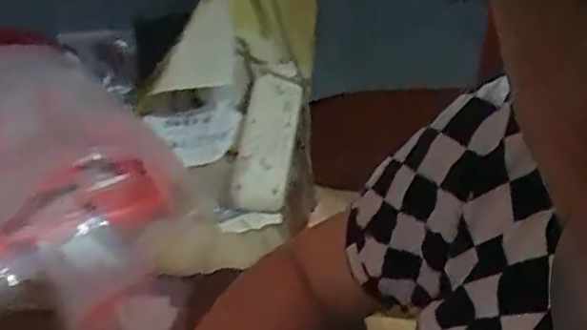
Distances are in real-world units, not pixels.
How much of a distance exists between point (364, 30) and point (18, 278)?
0.567 m

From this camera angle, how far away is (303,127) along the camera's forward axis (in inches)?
28.57

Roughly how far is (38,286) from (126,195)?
0.487 feet

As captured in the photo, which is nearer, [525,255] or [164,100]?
[525,255]

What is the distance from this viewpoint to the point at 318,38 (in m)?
0.765

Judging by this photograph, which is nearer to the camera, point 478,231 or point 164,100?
point 478,231

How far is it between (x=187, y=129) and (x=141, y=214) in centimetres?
14.5

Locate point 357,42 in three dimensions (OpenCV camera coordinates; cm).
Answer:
(9.4, -18.0, 83.8)

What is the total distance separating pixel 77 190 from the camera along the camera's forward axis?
614 millimetres

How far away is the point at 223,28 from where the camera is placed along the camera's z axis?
84.3cm

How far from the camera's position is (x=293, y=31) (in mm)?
717

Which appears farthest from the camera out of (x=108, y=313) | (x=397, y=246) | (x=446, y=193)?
(x=108, y=313)

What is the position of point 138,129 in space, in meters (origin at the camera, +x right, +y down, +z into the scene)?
(-0.197, -0.045, 0.726)

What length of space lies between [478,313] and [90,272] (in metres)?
0.393

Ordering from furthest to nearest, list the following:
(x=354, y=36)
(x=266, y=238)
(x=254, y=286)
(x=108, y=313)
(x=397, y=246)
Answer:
(x=354, y=36) > (x=266, y=238) > (x=108, y=313) > (x=254, y=286) > (x=397, y=246)

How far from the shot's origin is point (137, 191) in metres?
0.638

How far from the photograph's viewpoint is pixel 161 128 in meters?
0.741

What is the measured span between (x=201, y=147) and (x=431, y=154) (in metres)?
0.421

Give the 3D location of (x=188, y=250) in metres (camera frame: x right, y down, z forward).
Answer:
(-0.111, 0.090, 0.605)

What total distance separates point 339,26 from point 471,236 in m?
0.547

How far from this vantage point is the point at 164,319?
1.749 feet

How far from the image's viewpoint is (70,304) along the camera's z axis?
0.526 metres

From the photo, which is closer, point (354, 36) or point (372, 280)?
point (372, 280)
